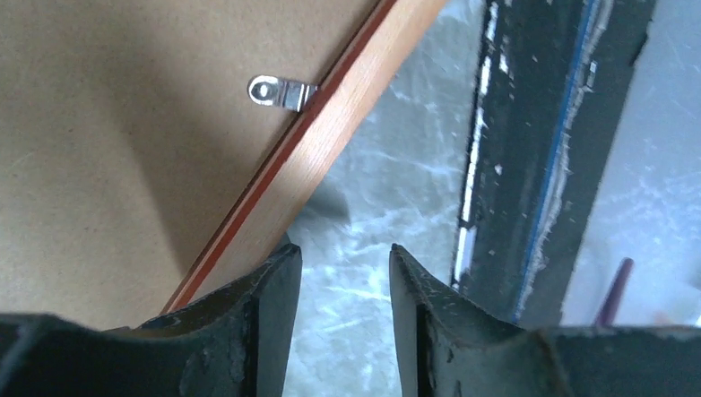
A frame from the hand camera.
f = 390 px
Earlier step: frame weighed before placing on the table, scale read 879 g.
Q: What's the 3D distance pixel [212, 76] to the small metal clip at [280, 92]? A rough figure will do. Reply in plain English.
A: Approximately 2 cm.
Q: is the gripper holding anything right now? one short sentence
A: No, the jaws are open with nothing gripped between them.
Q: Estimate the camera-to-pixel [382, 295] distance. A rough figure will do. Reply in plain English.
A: Close to 19 cm.
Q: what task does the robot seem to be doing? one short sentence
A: It seems to be reaching for the edge of a wooden frame, perhaps to pick it up or move it.
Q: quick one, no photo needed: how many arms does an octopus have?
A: Eight arms
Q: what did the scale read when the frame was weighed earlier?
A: 879 g
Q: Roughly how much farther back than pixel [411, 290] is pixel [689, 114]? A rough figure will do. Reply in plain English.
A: Pixel [689, 114] is 18 cm farther back.
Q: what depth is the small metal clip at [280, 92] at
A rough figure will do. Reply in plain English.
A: That's 12 cm.
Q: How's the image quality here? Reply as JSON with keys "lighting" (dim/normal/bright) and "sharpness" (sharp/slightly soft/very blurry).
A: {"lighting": "normal", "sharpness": "slightly soft"}
